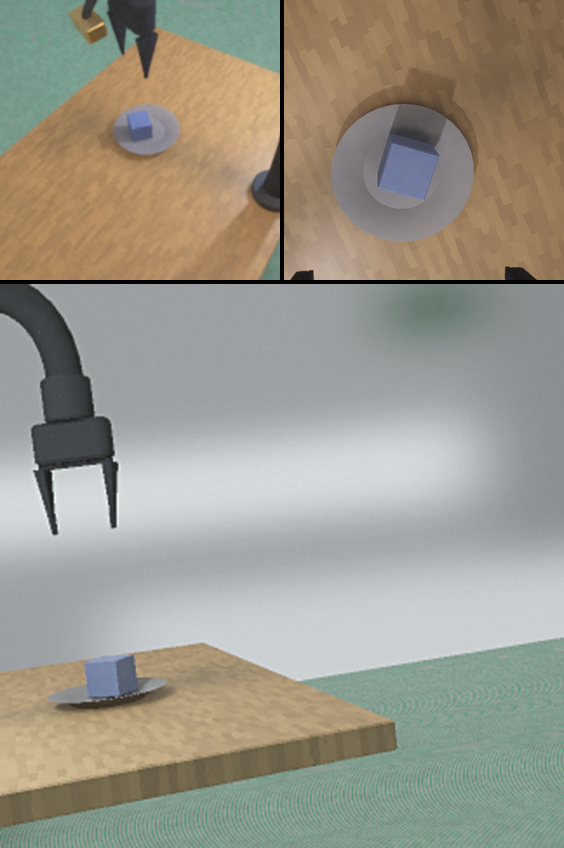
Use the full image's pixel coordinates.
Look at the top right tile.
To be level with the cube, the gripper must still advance 168 mm.
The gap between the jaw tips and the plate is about 228 mm.
